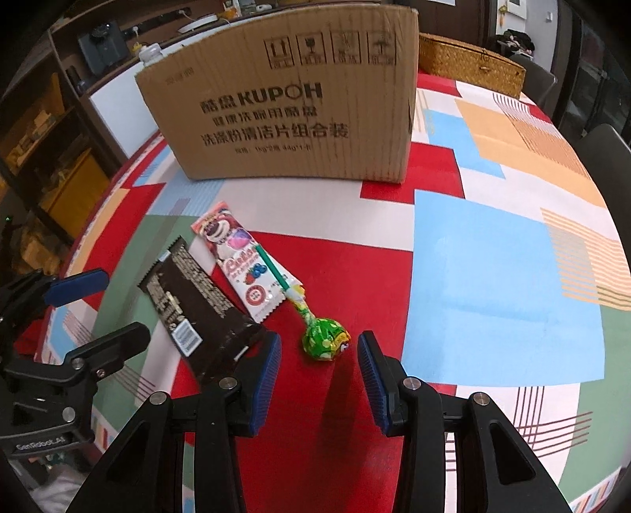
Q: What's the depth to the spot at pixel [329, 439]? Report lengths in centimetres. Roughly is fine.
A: approx. 12 cm
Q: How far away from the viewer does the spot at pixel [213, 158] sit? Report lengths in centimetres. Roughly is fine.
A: approx. 21 cm
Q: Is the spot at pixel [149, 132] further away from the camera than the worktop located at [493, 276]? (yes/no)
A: yes
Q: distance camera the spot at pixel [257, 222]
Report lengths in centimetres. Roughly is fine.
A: approx. 20 cm
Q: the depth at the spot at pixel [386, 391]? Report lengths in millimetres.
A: approx. 74 mm
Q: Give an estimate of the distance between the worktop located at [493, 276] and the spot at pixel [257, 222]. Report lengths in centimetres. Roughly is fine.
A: approx. 20 cm
